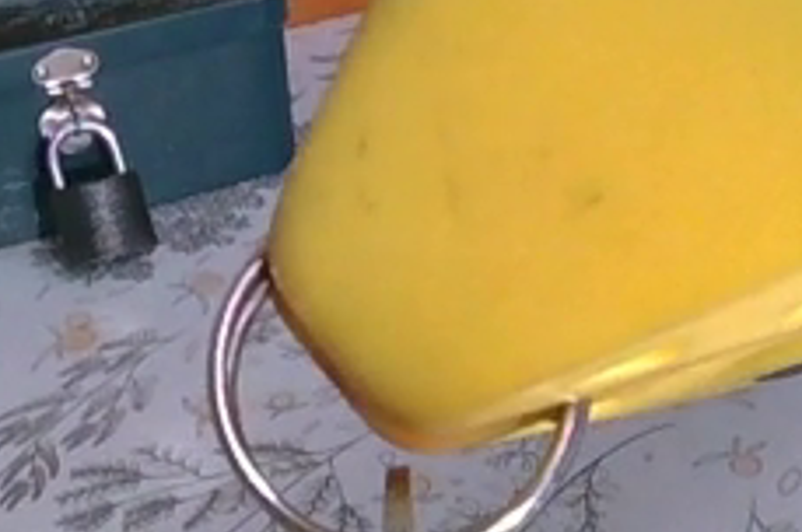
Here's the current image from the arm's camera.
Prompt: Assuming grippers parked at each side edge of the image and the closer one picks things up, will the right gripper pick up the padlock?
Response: no

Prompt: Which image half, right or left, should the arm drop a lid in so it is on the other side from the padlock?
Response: right

